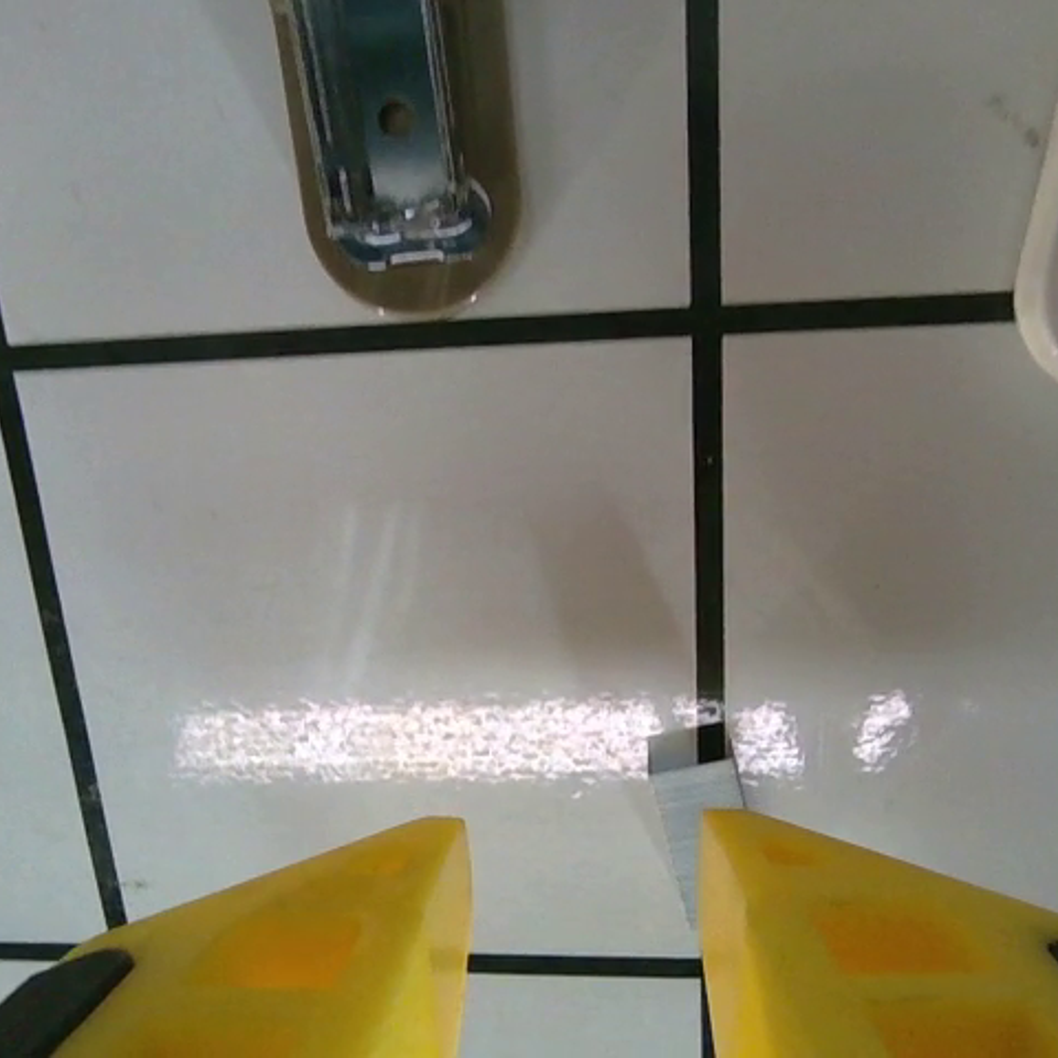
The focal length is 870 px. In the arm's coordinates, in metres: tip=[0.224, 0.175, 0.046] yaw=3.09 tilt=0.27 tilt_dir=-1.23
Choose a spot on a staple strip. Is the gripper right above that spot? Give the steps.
Staple strip: at (697, 772)
Going straight down, the gripper lands at: (604, 718)
Offset right in the image ≈ 0.014 m
Offset up in the image ≈ -0.008 m
Image right, in the arm's axes = (cos(yaw), sin(yaw)) = (cos(3.09), sin(3.09)) = (-0.999, 0.052)
Image up, in the arm's axes = (-sin(yaw), cos(yaw)) = (-0.052, -0.999)
Move = offset right × image right + offset up × image up = 0.014 × (-0.999, 0.052) + (-0.008) × (-0.052, -0.999) = (-0.014, 0.009) m
New position = tip + move = (0.224, 0.175) + (-0.014, 0.009) = (0.210, 0.184) m
Distance to move = √((-0.014)² + 0.009²) = 0.017 m
Lined up (within 0.02 m)? 0.017 < 0.02, so yes
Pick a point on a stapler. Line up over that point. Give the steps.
Stapler: at (386, 153)
Going straight down, the gripper lands at: (604, 718)
Offset right in the image ≈ -0.023 m
Offset up in the image ≈ 0.076 m
Image right, in the arm's axes = (cos(yaw), sin(yaw)) = (cos(3.09), sin(3.09)) = (-0.999, 0.052)
Image up, in the arm's axes = (-sin(yaw), cos(yaw)) = (-0.052, -0.999)
Move = offset right × image right + offset up × image up = -0.023 × (-0.999, 0.052) + 0.076 × (-0.052, -0.999) = (0.019, -0.077) m
New position = tip + move = (0.224, 0.175) + (0.019, -0.077) = (0.243, 0.098) m
Distance to move = √(0.019² + (-0.077)²) = 0.079 m
Already lined up (within 0.02 m)? 0.079 ≥ 0.02, so no
